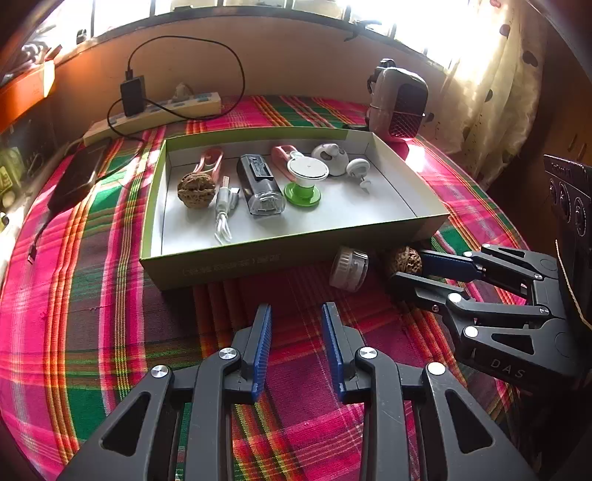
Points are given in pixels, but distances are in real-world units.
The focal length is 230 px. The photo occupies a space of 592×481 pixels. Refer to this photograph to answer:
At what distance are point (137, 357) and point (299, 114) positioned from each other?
0.408 metres

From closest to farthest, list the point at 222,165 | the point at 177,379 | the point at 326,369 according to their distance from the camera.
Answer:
the point at 177,379
the point at 326,369
the point at 222,165

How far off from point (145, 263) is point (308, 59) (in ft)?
1.700

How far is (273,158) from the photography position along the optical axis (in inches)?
8.59

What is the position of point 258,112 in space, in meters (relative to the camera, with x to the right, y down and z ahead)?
(-0.064, -0.236, 0.334)

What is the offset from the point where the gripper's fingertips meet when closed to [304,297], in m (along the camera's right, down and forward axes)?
(0.006, -0.005, 0.012)

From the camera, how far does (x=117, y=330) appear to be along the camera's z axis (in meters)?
0.106

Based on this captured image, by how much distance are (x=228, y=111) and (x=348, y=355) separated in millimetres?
391

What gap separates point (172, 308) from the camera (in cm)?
12.4

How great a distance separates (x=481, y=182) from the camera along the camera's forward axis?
0.611 metres

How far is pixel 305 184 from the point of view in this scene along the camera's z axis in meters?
0.179

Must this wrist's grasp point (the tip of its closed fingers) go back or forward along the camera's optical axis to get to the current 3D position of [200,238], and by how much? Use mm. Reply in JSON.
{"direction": "forward", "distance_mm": 25}

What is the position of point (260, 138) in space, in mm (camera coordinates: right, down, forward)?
(-37, -116, 213)

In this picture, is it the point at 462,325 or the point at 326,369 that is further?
the point at 326,369

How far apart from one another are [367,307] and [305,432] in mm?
89

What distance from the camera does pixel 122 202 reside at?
16.8 cm

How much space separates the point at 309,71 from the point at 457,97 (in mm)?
497

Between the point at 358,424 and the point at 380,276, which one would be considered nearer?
the point at 358,424

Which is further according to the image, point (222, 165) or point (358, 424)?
point (222, 165)

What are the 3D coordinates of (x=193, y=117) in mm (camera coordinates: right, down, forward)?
(-165, -216, 296)

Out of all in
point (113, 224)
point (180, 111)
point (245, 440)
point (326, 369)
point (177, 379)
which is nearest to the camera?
point (177, 379)

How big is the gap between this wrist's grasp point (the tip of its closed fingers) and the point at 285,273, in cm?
2.9

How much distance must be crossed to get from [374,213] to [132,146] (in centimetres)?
32.5

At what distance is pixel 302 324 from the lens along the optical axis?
132 millimetres

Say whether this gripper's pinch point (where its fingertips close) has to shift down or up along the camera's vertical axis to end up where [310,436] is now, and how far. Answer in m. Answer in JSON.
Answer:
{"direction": "down", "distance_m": 0.064}

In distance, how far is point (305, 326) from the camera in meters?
0.131

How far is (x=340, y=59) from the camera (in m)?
0.382
